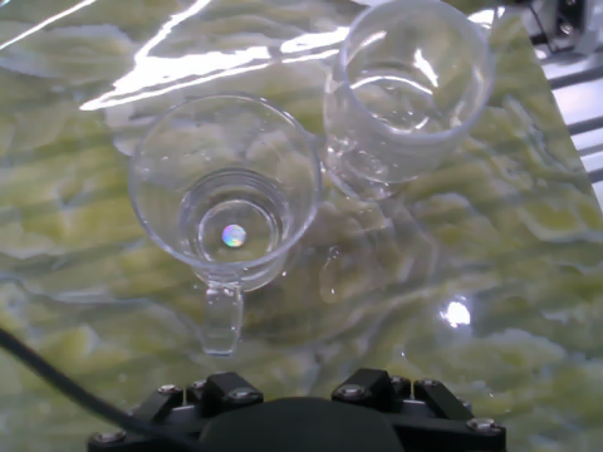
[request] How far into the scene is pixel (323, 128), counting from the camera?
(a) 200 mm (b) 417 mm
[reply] b
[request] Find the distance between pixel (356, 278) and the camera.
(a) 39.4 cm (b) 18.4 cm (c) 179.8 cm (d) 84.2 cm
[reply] a
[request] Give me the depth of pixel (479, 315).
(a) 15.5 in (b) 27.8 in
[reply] a
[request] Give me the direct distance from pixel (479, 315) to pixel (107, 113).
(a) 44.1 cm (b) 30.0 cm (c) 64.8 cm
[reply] b
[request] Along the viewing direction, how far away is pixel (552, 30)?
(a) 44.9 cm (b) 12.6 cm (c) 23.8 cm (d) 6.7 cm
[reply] a
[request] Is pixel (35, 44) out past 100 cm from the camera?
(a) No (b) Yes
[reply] a
